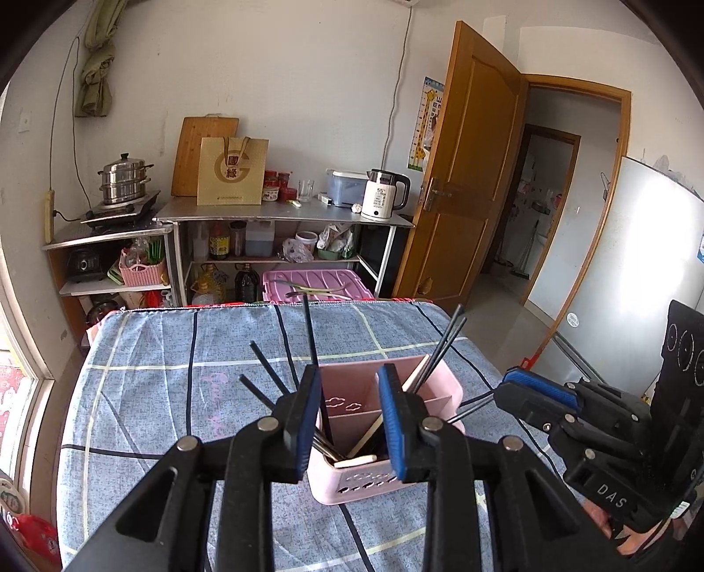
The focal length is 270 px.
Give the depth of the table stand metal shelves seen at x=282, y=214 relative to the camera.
Somewhere near 109.2 centimetres.

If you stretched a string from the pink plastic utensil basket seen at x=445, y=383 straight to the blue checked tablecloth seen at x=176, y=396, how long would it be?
It's about 35.1 centimetres.

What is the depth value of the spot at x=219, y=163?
About 97.0 centimetres from the camera.

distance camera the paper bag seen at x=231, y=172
It's 102.1 centimetres away.

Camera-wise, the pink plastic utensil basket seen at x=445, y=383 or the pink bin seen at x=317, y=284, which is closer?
Closer: the pink plastic utensil basket

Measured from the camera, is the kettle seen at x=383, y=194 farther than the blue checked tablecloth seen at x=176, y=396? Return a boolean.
true

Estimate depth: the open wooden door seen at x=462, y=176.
127.6 centimetres, roughly.

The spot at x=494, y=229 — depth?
That's 169.4 centimetres.

